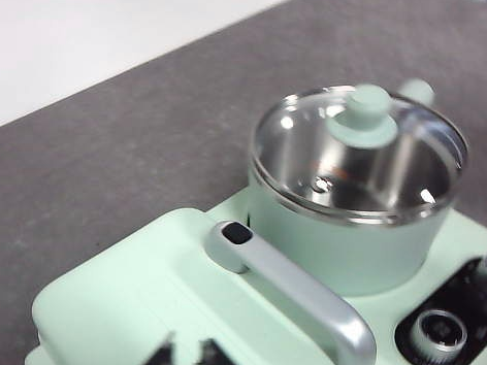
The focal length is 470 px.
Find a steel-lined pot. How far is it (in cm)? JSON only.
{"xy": [343, 211], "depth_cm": 31.1}
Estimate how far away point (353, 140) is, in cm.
33.2
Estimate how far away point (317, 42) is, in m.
0.76
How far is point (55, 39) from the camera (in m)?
0.65
